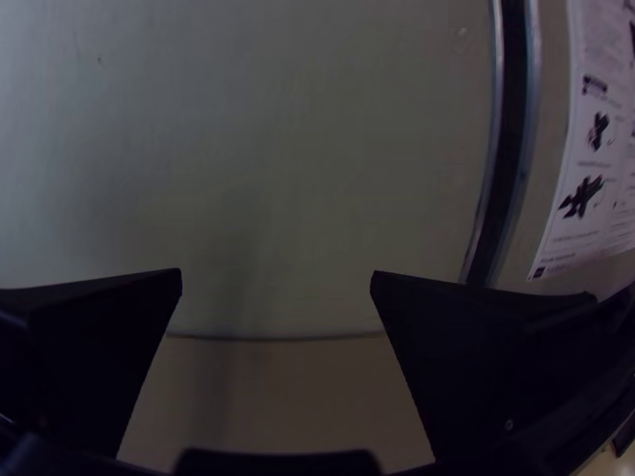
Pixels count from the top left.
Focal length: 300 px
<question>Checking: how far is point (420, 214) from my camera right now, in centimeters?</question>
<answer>51.1 centimeters</answer>
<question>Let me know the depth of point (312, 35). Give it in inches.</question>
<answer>14.1 inches</answer>
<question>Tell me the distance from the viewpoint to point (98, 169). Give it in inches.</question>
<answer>16.3 inches</answer>
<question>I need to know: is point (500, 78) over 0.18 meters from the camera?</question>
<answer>Yes</answer>
